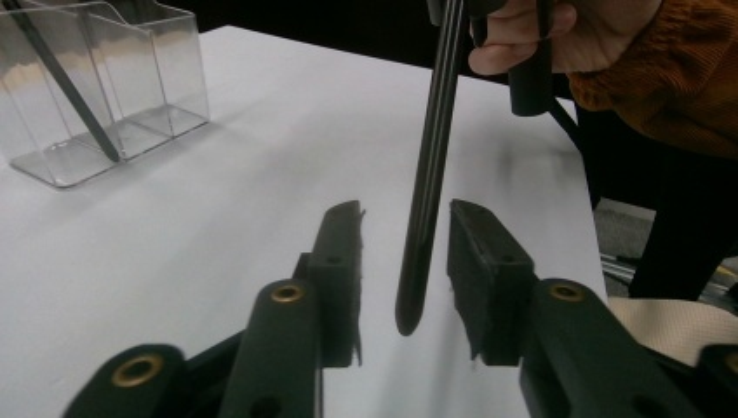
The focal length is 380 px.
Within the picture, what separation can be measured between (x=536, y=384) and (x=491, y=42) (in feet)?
0.614

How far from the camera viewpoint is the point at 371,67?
48.1 centimetres

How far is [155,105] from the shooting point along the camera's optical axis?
0.268m

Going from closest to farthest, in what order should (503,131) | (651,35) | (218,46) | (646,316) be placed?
(651,35), (646,316), (503,131), (218,46)

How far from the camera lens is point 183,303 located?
0.181 metres

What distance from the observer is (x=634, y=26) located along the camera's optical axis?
8.67 inches

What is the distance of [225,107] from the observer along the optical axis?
0.348 meters

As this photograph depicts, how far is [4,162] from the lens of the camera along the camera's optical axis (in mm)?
247

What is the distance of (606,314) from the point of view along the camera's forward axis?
64mm

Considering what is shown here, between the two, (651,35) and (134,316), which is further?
(651,35)

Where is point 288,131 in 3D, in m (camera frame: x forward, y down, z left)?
(0.325, -0.067, 0.070)

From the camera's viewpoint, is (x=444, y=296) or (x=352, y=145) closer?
(x=444, y=296)

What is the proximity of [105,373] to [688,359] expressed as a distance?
0.315 metres

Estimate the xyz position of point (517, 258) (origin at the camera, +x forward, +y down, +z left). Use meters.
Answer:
(0.076, 0.010, -0.030)

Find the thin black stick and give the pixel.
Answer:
(430,166)

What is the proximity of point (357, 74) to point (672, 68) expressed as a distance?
0.310m

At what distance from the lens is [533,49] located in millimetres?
206

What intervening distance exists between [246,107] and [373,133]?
0.401 feet
